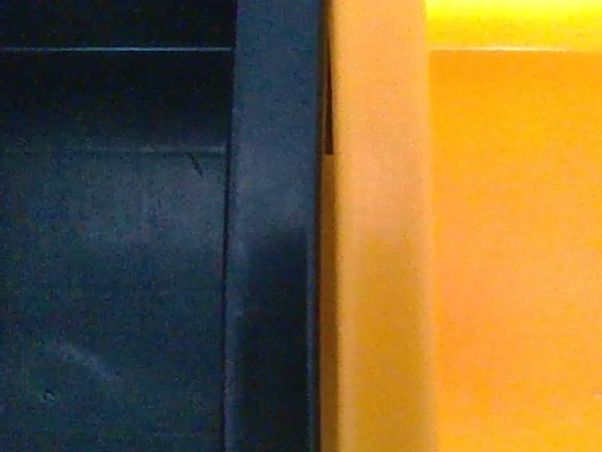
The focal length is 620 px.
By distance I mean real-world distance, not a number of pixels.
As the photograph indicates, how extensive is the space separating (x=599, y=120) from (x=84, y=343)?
0.133 meters

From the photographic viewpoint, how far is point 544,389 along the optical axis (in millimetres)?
137

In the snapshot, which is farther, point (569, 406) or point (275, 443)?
point (569, 406)

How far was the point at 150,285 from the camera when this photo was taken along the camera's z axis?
0.144 m

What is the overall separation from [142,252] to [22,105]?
4.6cm

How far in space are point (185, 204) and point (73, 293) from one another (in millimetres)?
33

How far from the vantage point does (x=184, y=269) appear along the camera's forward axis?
144mm

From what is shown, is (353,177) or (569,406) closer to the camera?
(353,177)

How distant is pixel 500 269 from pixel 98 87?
10.5 cm

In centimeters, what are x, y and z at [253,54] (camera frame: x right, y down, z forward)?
(-0.5, -1.7, 6.4)

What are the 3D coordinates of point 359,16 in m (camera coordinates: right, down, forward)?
(0.006, -0.021, 0.064)

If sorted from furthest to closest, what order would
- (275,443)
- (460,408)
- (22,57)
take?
(22,57), (460,408), (275,443)

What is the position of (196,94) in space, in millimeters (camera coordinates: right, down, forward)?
(-25, -31, 152)

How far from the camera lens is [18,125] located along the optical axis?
152 millimetres

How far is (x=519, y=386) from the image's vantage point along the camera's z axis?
13.7cm

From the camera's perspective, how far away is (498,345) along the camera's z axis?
0.455 ft

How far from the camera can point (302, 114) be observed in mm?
63

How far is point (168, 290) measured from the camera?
14.3cm

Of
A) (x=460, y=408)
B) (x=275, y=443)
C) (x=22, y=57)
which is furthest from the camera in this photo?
(x=22, y=57)

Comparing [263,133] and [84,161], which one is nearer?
[263,133]

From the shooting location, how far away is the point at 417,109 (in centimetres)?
6.3

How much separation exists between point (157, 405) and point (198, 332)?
0.018 m

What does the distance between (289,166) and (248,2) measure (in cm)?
1.8
